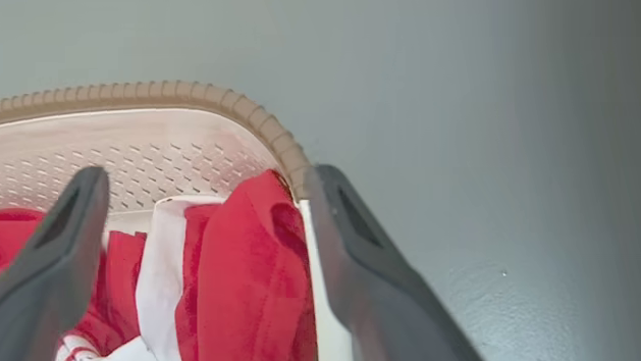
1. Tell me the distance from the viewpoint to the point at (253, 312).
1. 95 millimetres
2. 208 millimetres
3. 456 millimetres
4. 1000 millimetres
2
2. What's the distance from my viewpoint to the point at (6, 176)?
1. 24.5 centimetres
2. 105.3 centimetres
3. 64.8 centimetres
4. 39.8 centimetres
1
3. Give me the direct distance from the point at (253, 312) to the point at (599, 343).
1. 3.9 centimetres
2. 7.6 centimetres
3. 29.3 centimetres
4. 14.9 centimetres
4
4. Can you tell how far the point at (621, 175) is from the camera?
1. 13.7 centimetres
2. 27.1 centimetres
2
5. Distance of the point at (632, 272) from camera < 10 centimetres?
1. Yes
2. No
2
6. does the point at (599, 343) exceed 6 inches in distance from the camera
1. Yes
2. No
1
